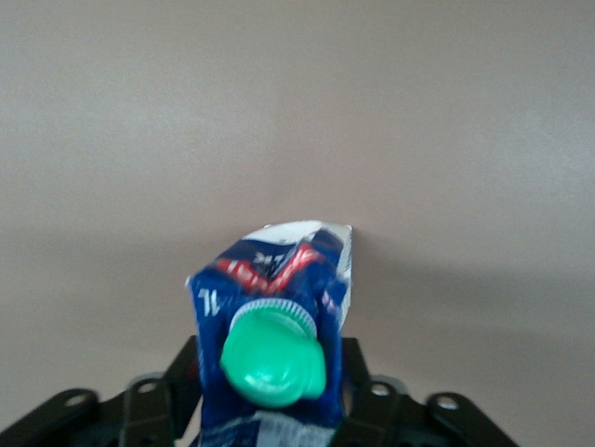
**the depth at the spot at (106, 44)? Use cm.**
Around 30.9cm.

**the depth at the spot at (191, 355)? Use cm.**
Around 13.8cm.

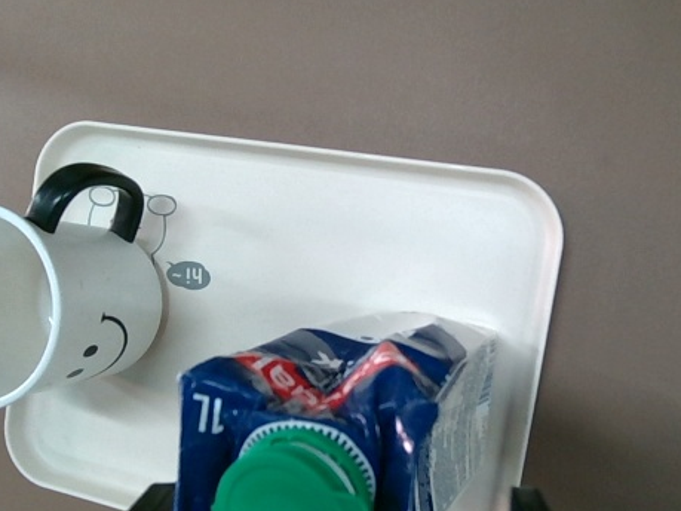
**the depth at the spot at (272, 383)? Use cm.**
Around 13.9cm.

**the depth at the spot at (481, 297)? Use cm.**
Around 28.9cm.

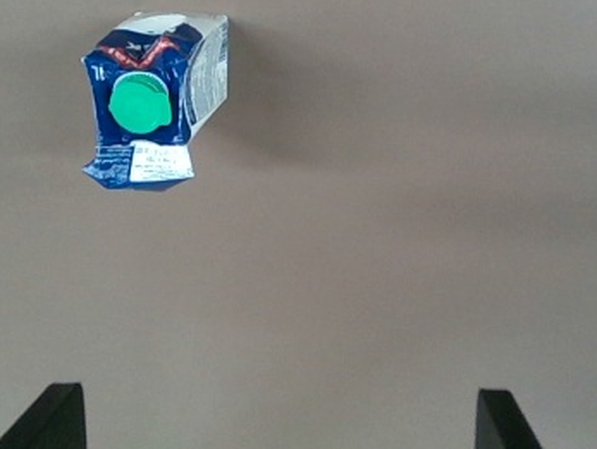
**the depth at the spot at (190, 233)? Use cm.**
Around 61.2cm.

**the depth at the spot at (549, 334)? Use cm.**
Around 65.2cm.

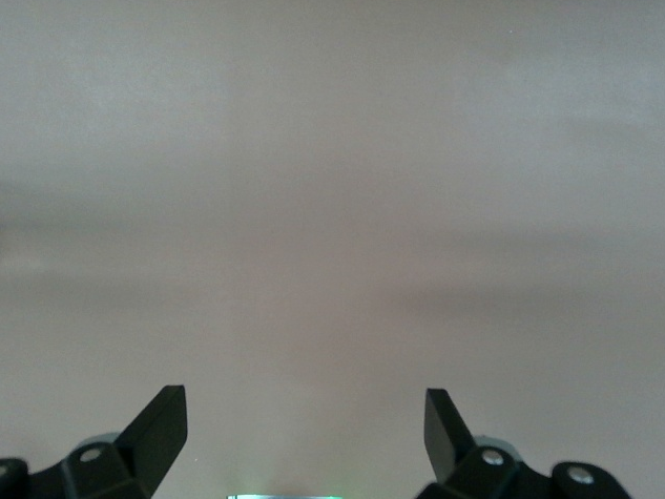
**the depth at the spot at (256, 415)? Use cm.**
Around 64.1cm.

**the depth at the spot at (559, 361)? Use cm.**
Around 61.8cm.

